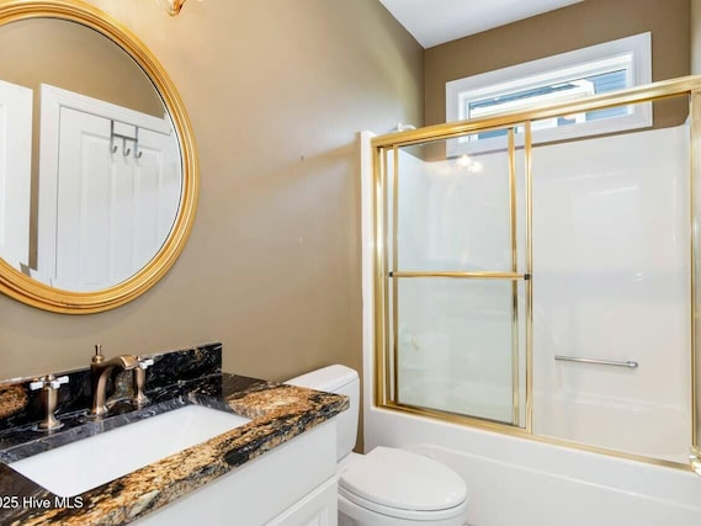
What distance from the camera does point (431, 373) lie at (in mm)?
2392

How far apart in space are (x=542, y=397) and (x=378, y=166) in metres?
1.69

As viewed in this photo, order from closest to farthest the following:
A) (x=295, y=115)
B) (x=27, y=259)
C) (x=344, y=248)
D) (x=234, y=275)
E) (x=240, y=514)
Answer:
(x=240, y=514) < (x=27, y=259) < (x=234, y=275) < (x=295, y=115) < (x=344, y=248)

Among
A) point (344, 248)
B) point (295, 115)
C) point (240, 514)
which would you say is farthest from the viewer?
point (344, 248)

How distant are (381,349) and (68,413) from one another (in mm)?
1527

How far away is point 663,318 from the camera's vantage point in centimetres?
216

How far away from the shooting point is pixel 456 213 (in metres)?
2.42

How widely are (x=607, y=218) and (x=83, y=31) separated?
2.53m

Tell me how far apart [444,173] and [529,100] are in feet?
2.97

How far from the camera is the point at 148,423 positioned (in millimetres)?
1045

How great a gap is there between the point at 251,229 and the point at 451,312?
138 cm

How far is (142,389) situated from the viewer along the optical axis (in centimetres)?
112

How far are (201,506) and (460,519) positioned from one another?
992 millimetres

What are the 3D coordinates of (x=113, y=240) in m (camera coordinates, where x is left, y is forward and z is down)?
(0.65, 1.16, -0.06)

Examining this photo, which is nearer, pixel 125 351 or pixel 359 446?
pixel 125 351

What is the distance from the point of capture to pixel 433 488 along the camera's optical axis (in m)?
1.43

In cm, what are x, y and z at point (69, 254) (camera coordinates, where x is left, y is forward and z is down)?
(70, 106, -2)

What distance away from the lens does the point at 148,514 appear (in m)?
0.66

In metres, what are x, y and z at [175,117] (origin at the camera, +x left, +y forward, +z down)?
(0.54, 1.30, -0.45)

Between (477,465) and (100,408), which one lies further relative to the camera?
(477,465)

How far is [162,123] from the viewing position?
50.1 inches

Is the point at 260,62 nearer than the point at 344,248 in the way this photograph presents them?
Yes

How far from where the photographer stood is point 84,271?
1084mm
